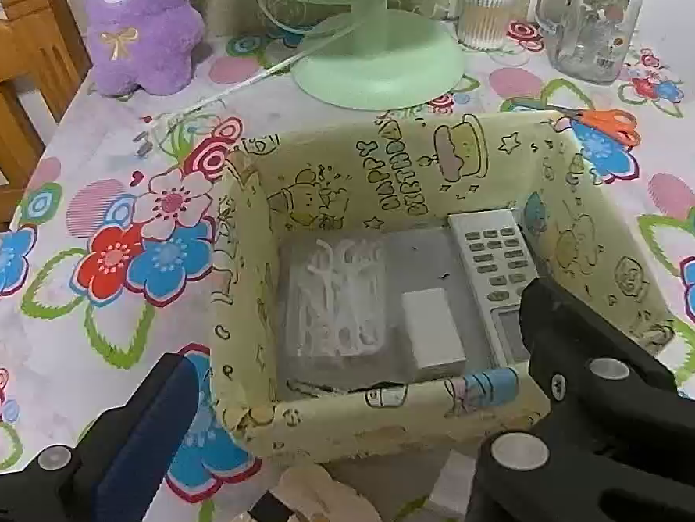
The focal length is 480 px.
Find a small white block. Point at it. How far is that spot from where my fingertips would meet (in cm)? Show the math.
Where the fingertips would meet: at (370, 353), depth ≈ 13.1 cm
Small white block: at (432, 330), depth ≈ 24.5 cm
Forward = object depth − fingertip depth = 24.5 − 13.1 = 11.4 cm
Right of the fingertips ≈ 3.2 cm
Down from the fingertips ≈ 1.9 cm
Distance = √(forward² + right² + down²) = √(11.4² + 3.2² + 1.9²) = 12.0 cm
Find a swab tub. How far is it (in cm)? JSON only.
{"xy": [486, 10], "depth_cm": 45.3}
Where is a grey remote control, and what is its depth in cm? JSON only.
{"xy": [494, 276], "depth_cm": 27.9}
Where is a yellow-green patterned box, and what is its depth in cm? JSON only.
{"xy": [365, 424], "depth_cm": 16.8}
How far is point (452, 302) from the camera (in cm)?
29.2
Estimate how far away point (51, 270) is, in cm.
32.2
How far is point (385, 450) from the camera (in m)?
0.222
